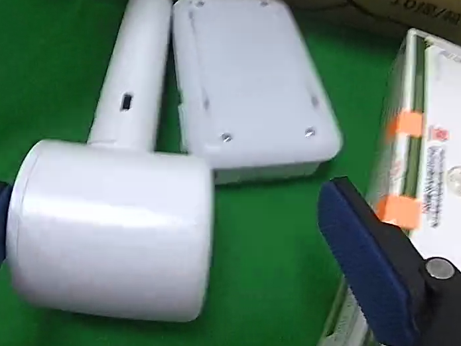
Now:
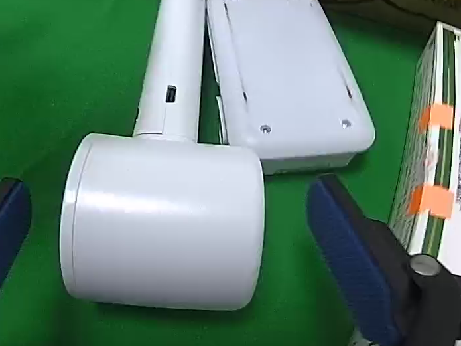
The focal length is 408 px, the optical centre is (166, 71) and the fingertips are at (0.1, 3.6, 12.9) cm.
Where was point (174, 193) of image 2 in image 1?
[122, 202]
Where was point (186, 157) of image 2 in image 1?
[135, 166]
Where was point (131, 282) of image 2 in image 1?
[84, 291]
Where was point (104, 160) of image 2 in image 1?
[52, 168]
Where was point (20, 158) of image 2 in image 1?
out of view
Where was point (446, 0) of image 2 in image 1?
[419, 6]
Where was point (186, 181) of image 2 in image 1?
[134, 190]
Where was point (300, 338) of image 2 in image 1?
out of view
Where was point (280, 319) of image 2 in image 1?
[238, 331]
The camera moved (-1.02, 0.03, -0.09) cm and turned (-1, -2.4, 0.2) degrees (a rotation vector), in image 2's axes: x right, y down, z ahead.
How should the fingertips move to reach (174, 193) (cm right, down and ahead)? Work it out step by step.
Match in image 1: (122, 202)
Lens distortion: small
With the camera's turn undone = (122, 202) rotated by (1, 2.4, -0.2) degrees = (140, 194)
Shift in x = 140 - 174 = -34 px
Pixels from centre = 140 - 166 = -26 px
Depth = (focal length × move right - pixels from centre × move ahead) / shift = (408 × (-1.02) - (-26) × (-0.09)) / (-34) = (-416.16 - 2.34) / (-34) = -418.5 / (-34) = 12.3 cm
Right of the camera = (x - centre x) × depth / focal length = (174 - 166) × 12.3 / 408 = 0.2 cm
Down from the camera = (y - centre y) × depth / focal length = (193 - 71) × 12.3 / 408 = 3.7 cm
Offset = (right, down, depth) - fingertips = (0.2, 3.7, 12.3) - (0.1, 3.6, 12.9) = (0.1, 0.1, -0.6) cm
Would closing now pinch that exact spot? yes
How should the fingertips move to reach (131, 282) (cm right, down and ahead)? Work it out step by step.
Match in image 1: (84, 291)
Lens distortion: too large to triangulate
Depth by eye ≈ 12.3 cm
Right of the camera ≈ -1.2 cm
Down from the camera ≈ 7.0 cm
Offset = (right, down, depth) - fingertips = (-1.2, 7.0, 12.3) - (0.1, 3.6, 12.9) = (-1.3, 3.4, -0.6) cm
Would closing now pinch that exact spot? no
